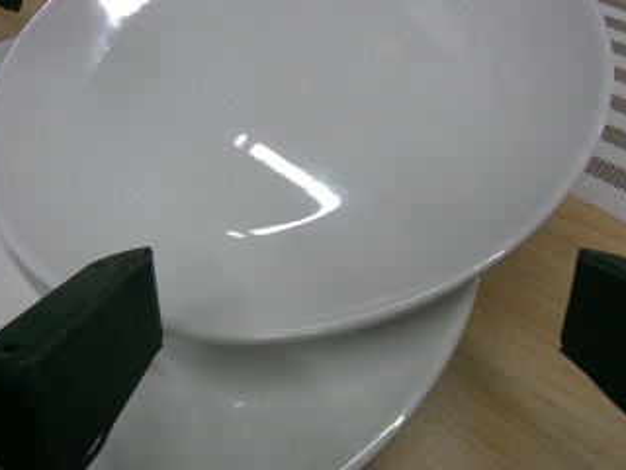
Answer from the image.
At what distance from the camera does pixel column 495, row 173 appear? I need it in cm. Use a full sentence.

Relative to the camera, pixel column 495, row 173 sits at a depth of 10.1 cm.

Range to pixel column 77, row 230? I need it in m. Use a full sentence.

In this image, the depth of pixel column 77, row 230 is roughly 0.107 m.

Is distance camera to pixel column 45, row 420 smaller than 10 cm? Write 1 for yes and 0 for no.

1

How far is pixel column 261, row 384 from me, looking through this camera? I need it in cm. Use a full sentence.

Pixel column 261, row 384 has a depth from the camera of 10.7 cm.

